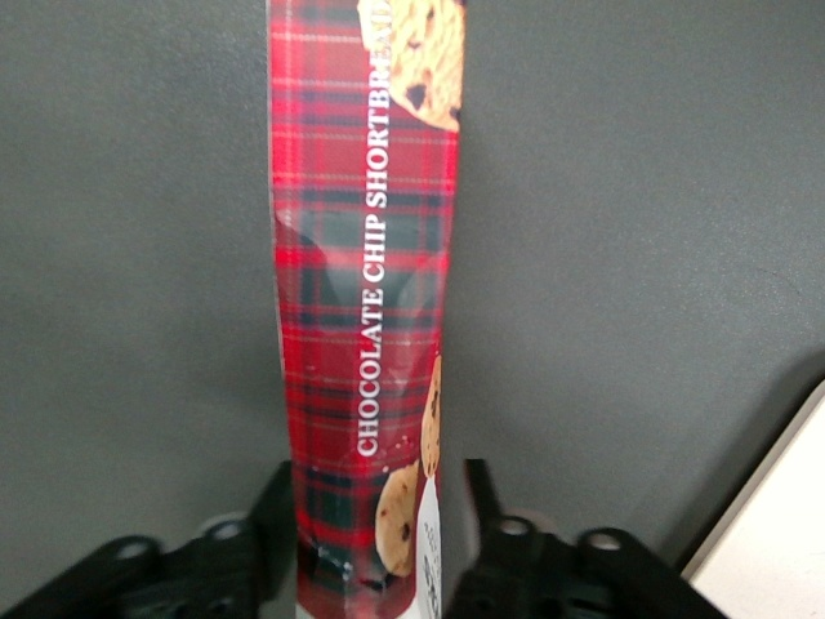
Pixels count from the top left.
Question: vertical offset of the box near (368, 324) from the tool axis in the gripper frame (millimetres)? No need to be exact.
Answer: Approximately 60 millimetres up.

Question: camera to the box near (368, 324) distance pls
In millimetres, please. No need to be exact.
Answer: Close to 101 millimetres.

